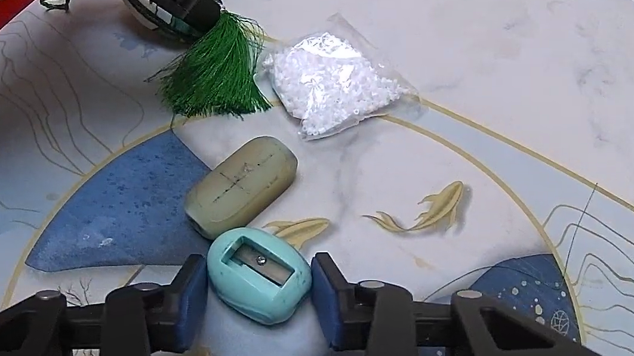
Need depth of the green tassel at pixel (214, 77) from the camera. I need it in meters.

0.221 m

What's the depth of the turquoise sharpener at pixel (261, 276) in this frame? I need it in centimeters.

15.1 cm

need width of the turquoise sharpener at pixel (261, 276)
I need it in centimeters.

3.7 cm

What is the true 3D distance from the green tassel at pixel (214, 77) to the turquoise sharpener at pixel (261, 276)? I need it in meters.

0.109 m

